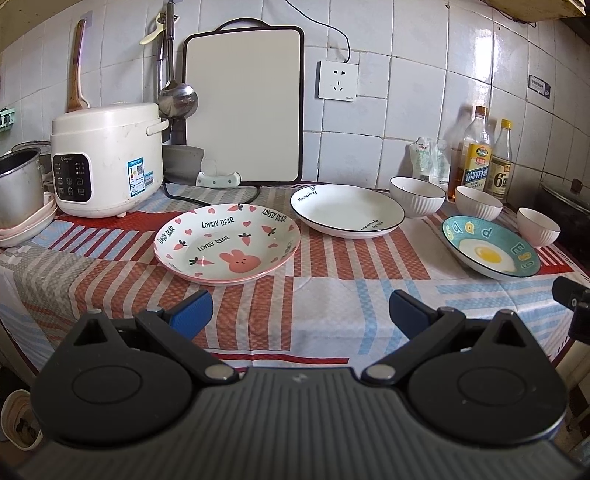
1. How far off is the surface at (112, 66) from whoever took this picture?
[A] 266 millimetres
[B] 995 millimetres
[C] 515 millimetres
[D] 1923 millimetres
C
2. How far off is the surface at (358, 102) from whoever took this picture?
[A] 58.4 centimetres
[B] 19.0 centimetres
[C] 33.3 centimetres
A
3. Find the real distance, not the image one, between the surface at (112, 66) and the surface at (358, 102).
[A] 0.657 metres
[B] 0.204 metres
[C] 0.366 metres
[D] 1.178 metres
A
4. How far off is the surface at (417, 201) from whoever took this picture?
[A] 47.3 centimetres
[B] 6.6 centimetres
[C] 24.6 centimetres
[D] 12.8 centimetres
A
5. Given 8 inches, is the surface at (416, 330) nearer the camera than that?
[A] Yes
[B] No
A
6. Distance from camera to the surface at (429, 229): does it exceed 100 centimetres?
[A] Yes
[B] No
B
